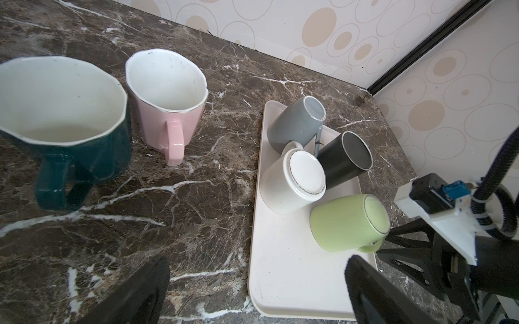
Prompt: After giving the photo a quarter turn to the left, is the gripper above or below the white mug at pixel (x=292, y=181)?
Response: below

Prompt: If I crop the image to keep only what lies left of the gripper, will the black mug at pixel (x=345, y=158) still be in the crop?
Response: no

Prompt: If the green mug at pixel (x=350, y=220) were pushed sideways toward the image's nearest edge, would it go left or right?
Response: right

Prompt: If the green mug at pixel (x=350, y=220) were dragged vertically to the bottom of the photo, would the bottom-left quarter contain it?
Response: no

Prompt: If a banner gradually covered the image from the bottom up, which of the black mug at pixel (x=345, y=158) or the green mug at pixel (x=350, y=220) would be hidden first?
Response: the green mug

